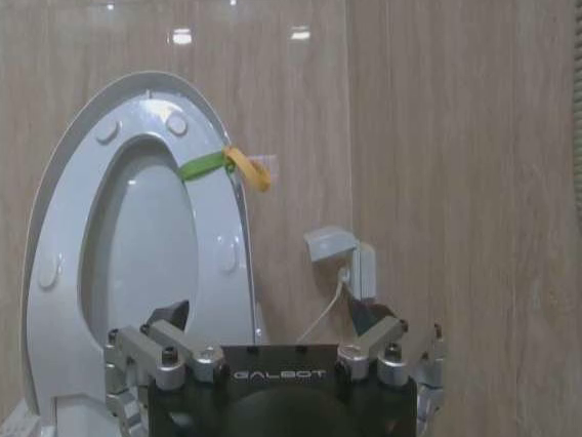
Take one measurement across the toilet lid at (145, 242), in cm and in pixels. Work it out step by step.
True size ≈ 37.8 cm
Endpoints: (26, 254), (247, 233)
Size in the image = √((247 - 26)² + (254 - 233)²) = 222 px
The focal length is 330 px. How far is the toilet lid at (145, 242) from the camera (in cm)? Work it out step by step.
Depth = focal length · true size / size in the image = 330 · 37.8 / 222 = 56.2 cm
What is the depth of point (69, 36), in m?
0.870
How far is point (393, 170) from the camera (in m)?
0.677
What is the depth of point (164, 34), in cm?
88.7
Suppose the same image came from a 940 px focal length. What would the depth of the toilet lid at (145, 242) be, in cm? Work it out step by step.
Depth = focal length · true size / size in the image = 940 · 37.8 / 222 = 160.1 cm
